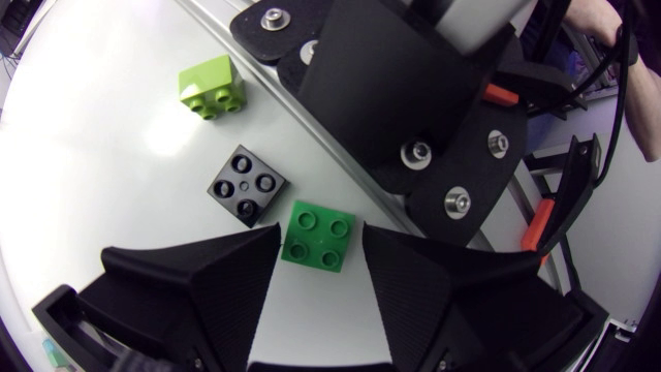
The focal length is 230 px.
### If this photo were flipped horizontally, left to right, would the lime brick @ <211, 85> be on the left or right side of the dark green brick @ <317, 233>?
right

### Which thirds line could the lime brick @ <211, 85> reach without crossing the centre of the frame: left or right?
left

